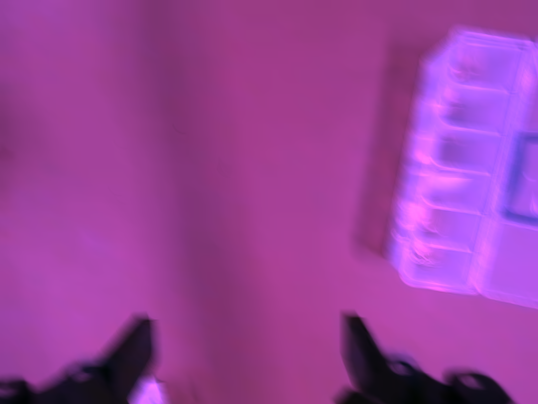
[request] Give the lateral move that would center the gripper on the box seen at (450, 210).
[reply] The arm's lateral step to align the jaws with the box seen at (450, 210) is 0.286 metres right.
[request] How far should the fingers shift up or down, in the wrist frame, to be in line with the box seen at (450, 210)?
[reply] In the end effector's frame, the box seen at (450, 210)'s up/down displacement from the approach line is 0.003 metres up.
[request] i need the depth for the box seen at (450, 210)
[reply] The box seen at (450, 210) has a depth from the camera of 0.498 metres.
